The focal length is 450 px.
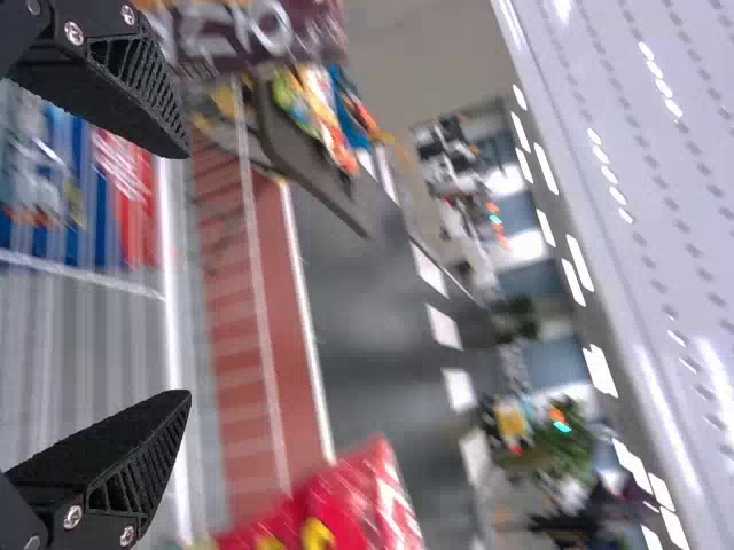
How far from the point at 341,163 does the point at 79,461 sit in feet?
4.88

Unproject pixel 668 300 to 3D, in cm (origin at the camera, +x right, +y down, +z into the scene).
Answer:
(17.7, 1.7, 26.8)

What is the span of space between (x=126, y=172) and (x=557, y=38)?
39.0 centimetres

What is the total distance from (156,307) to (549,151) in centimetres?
35.0

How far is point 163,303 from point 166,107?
0.31 m

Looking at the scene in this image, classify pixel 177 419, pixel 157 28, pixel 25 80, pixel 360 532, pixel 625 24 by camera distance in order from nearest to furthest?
pixel 25 80 → pixel 177 419 → pixel 360 532 → pixel 625 24 → pixel 157 28

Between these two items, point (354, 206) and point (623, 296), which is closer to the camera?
point (623, 296)

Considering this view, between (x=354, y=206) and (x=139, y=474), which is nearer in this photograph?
(x=139, y=474)

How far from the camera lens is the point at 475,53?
6.728 feet

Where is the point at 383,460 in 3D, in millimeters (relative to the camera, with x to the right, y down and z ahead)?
(8, 125, 300)

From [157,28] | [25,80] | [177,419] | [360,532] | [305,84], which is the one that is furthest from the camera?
[305,84]

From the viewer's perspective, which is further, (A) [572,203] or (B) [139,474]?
(A) [572,203]

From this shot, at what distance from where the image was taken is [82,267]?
0.38 m

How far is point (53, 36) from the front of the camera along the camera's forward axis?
9.3cm

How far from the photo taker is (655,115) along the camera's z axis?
297 mm

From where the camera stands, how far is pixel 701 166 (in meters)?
0.28

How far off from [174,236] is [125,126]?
1.078 ft

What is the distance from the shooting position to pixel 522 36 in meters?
0.34

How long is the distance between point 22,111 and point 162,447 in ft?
1.28

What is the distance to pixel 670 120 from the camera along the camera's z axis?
293mm

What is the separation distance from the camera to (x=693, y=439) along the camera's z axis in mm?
246

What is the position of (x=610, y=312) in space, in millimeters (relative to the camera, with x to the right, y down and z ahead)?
(147, 25, 277)

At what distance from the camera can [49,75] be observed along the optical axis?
0.11m
